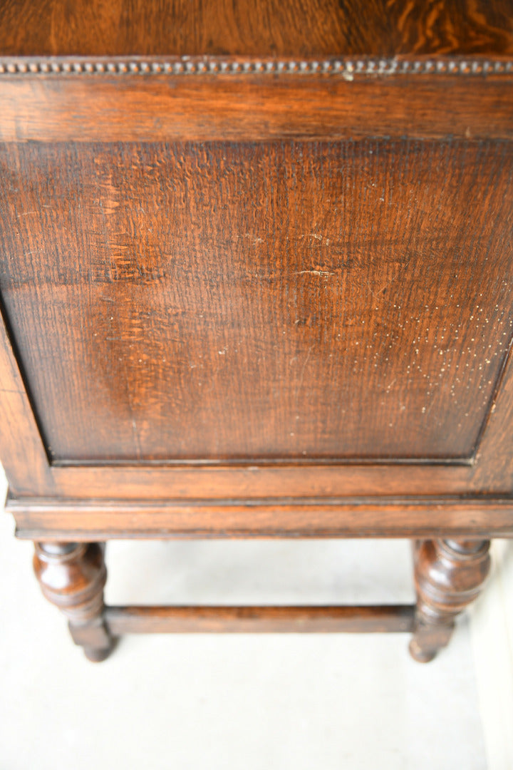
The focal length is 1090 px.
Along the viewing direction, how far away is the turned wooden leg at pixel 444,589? Approximately 195.1 cm.
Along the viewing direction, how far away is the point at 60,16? Approximately 138.6 cm.
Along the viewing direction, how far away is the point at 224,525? Approximately 178.9 cm.
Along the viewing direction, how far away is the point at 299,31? Approximately 135.7 cm.
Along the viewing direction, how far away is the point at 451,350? Approximately 158.6 cm.
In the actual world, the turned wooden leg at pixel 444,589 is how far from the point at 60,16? 116.5 cm
